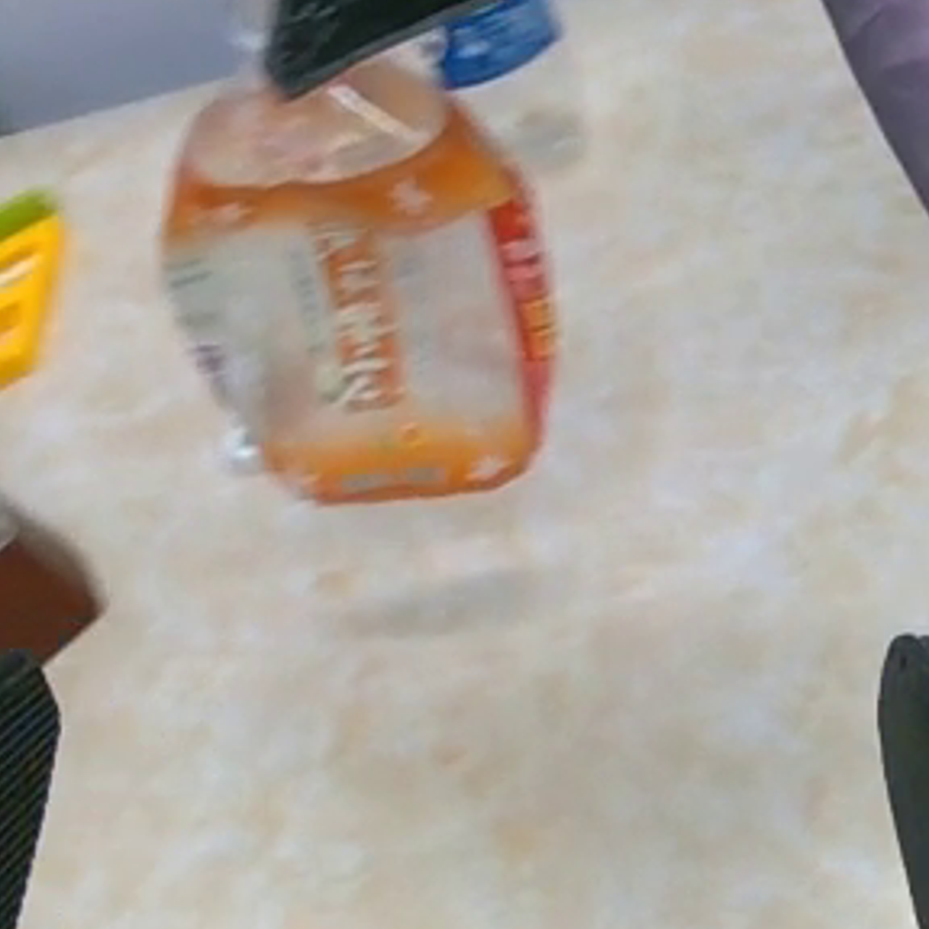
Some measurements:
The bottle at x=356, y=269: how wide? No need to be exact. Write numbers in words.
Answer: twelve centimetres
